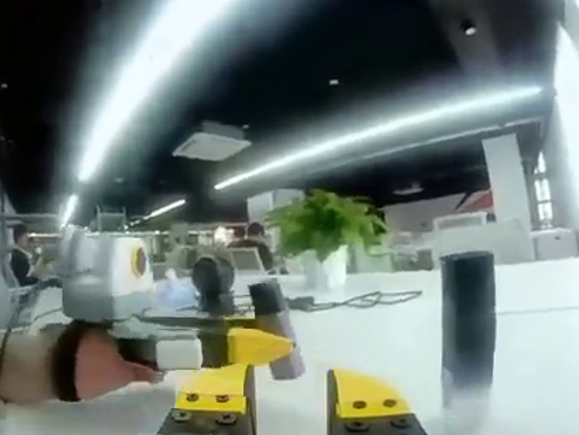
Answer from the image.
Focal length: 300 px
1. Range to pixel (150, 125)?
Roughly 3.390 m.
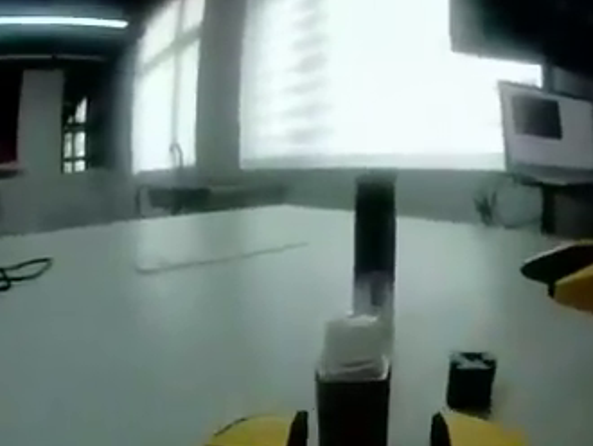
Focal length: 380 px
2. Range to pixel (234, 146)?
Roughly 2.378 m.
